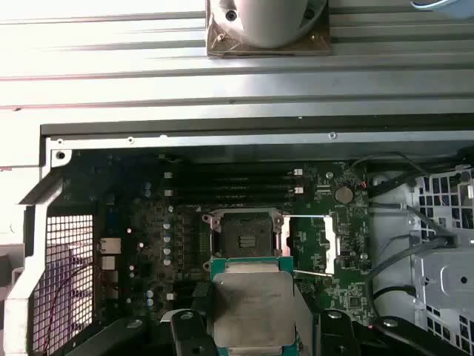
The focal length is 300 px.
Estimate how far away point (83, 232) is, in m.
0.292
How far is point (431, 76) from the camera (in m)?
0.359
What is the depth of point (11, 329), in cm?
19.6
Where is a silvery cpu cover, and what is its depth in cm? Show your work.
Pixel: (244, 27)
Edge pixels: (207, 28), (328, 28)
Span in the image = 328 - 207 = 121 px
Actual span ≈ 15.3 cm
Depth = focal length × actual span / span in the image = 300 × 15.3 / 121 = 37.9 cm
